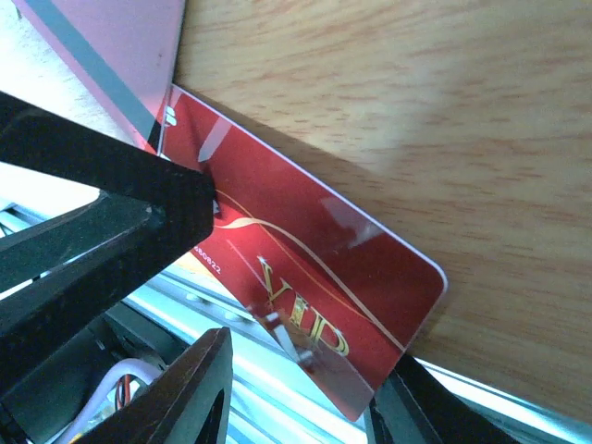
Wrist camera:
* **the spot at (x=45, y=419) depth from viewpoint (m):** 0.19
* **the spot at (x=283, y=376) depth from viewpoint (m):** 0.12
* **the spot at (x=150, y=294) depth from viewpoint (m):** 0.18
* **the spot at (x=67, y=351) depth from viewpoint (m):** 0.20
